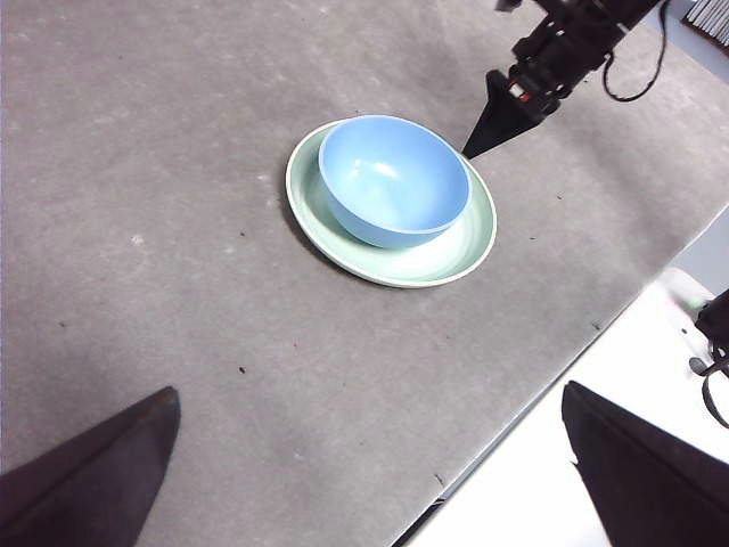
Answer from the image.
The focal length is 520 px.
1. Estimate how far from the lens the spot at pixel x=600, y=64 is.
17.4 inches
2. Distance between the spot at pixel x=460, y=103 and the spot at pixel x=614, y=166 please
8.0 inches
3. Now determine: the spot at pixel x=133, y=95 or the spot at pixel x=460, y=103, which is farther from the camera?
the spot at pixel x=460, y=103
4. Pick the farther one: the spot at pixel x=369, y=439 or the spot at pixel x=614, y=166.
the spot at pixel x=614, y=166
